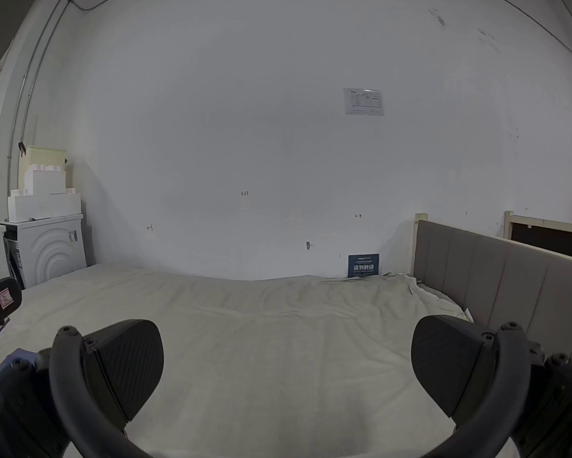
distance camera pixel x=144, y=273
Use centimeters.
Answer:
115.7 centimeters
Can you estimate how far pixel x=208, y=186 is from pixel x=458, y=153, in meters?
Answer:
1.514 meters
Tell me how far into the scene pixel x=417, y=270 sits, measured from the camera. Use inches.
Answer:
39.7 inches
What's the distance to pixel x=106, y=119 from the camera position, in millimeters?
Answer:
1170 millimeters
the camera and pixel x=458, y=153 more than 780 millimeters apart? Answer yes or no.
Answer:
yes
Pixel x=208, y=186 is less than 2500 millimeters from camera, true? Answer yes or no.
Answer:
yes
